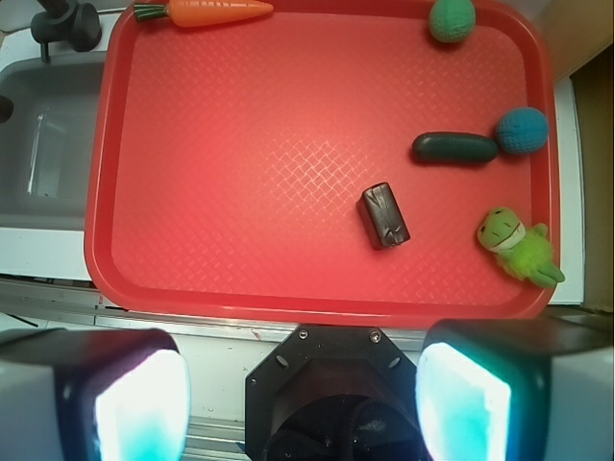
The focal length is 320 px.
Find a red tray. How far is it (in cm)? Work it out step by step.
Location: (240, 298)
Endpoints: (92, 164), (556, 164)
Size in the image = 556 − 92 = 464 px
Physical size ≈ 40.0 cm
Depth = focal length × physical size ÷ size in the image = 320 × 40.0 ÷ 464 = 27.6 cm
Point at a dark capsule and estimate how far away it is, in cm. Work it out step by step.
Location: (455, 147)
Endpoints: (412, 147), (498, 147)
Size in the image = 498 − 412 = 86 px
Physical size ≈ 7.1 cm
Depth = focal length × physical size ÷ size in the image = 320 × 7.1 ÷ 86 = 26.4 cm
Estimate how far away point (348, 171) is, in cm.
27.4
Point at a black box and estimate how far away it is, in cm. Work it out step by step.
Location: (384, 214)
Endpoints: (370, 187), (393, 246)
Size in the image = √((393 − 370)² + (246 − 187)²) = 63 px
Physical size ≈ 4.6 cm
Depth = focal length × physical size ÷ size in the image = 320 × 4.6 ÷ 63 = 23.4 cm
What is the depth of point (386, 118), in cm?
27.4
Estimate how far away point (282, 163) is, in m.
0.28
